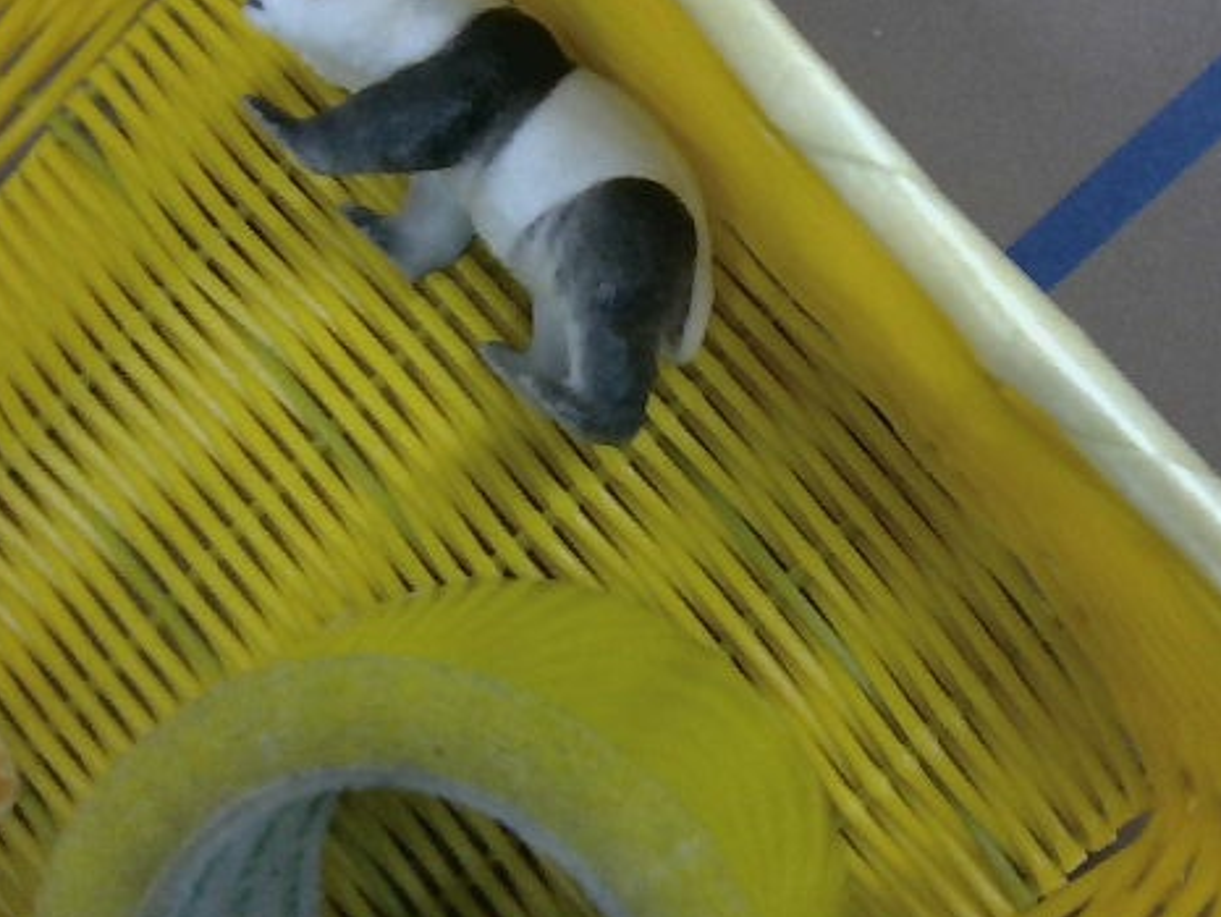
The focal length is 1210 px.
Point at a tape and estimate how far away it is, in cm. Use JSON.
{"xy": [546, 706], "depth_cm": 15.5}
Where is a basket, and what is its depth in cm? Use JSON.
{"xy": [1093, 719], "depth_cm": 19.0}
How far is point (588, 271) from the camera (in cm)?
17.0
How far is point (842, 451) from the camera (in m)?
0.197
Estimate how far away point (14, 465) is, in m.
0.218
